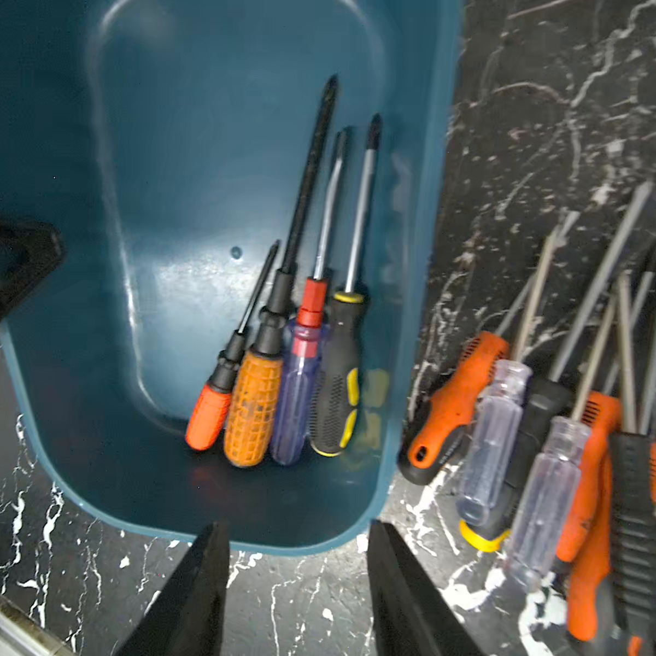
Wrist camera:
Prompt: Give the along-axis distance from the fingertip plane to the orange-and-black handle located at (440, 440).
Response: 8.3 centimeters ahead.

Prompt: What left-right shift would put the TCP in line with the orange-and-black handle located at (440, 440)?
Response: Approximately 7.0 centimeters right.

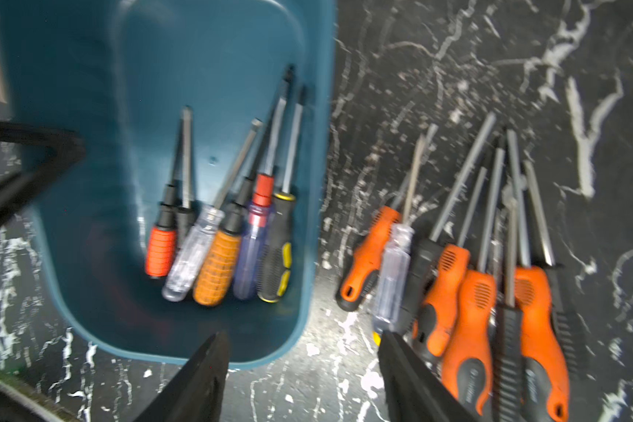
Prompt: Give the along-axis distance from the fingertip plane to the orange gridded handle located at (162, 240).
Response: 10.2 centimeters ahead.

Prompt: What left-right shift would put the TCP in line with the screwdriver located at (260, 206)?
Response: Approximately 3.7 centimeters left.

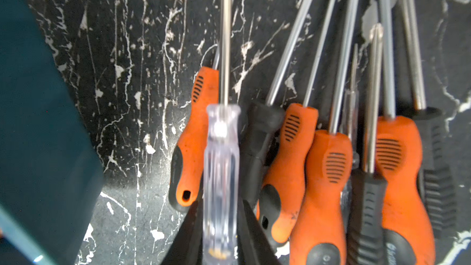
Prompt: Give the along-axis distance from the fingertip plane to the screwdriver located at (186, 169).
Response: 1.3 centimeters ahead.

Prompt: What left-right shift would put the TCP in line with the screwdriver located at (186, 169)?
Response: Approximately 2.0 centimeters left.

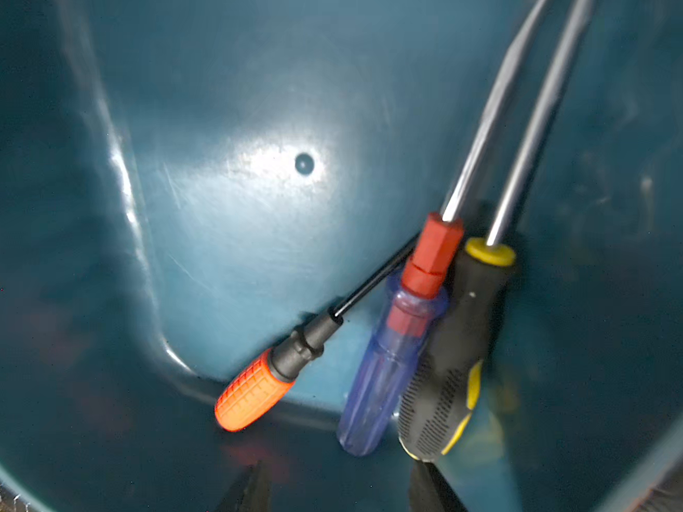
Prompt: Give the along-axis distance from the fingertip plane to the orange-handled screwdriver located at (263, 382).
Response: 4.3 centimeters ahead.

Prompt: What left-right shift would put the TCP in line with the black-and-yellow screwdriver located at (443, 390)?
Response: Approximately 3.4 centimeters right.

